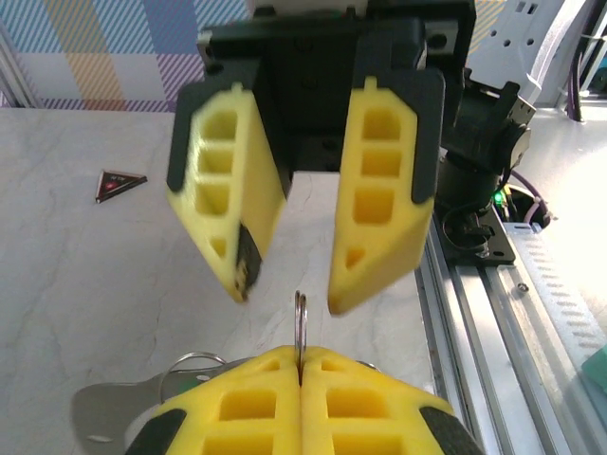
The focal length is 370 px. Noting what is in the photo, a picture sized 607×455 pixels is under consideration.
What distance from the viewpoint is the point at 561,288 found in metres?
0.360

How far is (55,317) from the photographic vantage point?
1.116 feet

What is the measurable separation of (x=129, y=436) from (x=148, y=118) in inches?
20.80

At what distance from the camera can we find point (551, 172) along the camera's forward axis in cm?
51.4

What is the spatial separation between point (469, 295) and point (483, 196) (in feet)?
0.375

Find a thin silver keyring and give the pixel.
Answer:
(299, 327)

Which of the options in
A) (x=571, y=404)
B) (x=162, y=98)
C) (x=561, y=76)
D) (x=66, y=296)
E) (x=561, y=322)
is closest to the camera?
(x=571, y=404)

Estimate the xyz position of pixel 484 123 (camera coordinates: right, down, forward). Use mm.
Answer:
(170, -96, 339)

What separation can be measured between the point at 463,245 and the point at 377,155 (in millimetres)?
325

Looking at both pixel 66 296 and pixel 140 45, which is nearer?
pixel 66 296

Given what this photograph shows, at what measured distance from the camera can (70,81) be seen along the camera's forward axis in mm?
723

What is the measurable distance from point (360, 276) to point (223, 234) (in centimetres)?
4.0

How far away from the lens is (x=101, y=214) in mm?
450

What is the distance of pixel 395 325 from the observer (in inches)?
13.06

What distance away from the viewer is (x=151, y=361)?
0.307 metres

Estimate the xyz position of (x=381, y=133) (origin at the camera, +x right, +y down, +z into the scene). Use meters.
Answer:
(0.024, -0.028, 0.109)

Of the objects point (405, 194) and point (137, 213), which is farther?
point (137, 213)

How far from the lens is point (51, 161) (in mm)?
540
